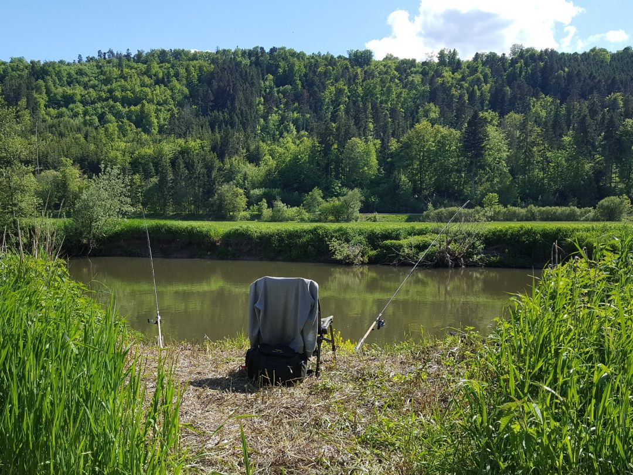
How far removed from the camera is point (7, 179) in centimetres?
2309

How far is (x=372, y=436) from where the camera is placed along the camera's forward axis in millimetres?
3674

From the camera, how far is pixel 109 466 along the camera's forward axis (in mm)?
2320

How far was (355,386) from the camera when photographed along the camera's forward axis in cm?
489

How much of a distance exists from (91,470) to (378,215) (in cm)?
4366

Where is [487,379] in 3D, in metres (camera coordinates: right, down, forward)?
(1.26, 1.04, 3.71)

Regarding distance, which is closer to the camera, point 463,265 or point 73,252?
point 463,265

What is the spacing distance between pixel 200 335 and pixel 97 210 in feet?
64.1

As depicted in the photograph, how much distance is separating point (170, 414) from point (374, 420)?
6.07 feet

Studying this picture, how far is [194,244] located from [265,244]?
436 centimetres

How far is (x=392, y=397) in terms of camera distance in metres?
4.44

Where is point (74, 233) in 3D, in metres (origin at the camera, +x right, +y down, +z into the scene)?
(-13.71, -0.22, 28.56)

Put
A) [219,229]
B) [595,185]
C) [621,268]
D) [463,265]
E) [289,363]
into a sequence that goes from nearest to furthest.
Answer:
[621,268] → [289,363] → [463,265] → [219,229] → [595,185]

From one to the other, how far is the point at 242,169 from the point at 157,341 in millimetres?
59535

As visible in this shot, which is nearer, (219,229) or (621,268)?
(621,268)

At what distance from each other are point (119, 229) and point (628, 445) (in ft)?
97.6

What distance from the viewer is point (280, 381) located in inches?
200

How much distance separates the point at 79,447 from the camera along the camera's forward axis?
2361mm

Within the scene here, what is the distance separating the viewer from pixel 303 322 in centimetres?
541

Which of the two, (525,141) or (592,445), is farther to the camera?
(525,141)

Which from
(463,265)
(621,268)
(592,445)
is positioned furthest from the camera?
(463,265)

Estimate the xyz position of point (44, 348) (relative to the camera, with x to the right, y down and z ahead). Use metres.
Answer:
(-1.46, 0.60, 2.72)

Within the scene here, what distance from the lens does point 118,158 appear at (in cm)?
6525
